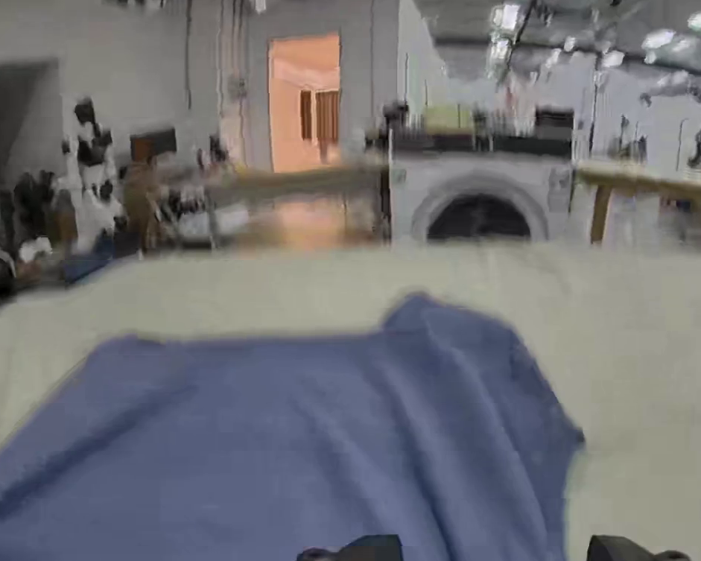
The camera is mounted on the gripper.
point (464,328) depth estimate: 0.48 m
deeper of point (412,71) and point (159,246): Point (412,71)
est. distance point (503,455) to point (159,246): 4.77 m
